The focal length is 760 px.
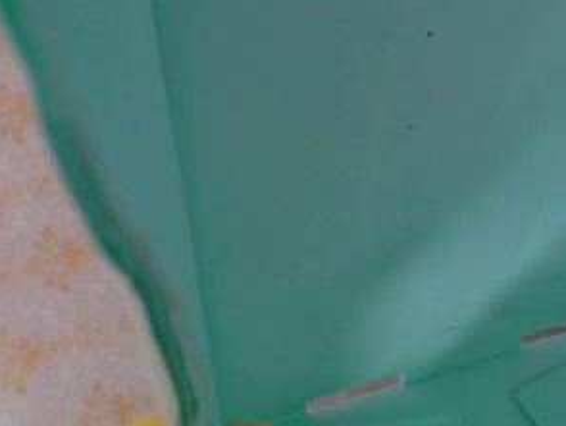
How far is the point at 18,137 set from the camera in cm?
66.8

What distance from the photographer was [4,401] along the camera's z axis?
0.631 meters

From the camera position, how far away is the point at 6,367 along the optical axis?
636 mm

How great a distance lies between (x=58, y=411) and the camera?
63.9 centimetres
